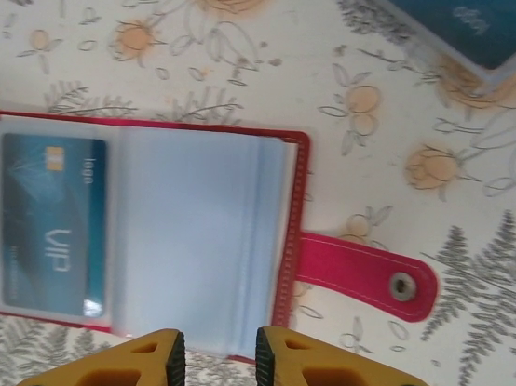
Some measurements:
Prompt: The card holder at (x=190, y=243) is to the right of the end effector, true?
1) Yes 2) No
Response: 2

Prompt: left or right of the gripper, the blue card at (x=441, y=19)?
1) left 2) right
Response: 2

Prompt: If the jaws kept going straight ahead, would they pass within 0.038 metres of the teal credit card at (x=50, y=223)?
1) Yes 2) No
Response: 2

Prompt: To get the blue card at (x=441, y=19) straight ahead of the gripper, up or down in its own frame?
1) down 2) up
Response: 2

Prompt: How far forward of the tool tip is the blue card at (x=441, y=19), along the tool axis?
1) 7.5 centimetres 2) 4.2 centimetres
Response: 1

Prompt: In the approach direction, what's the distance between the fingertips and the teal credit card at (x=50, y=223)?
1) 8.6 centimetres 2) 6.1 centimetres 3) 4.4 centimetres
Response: 1

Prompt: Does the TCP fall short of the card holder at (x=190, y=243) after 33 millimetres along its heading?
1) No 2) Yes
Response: 2

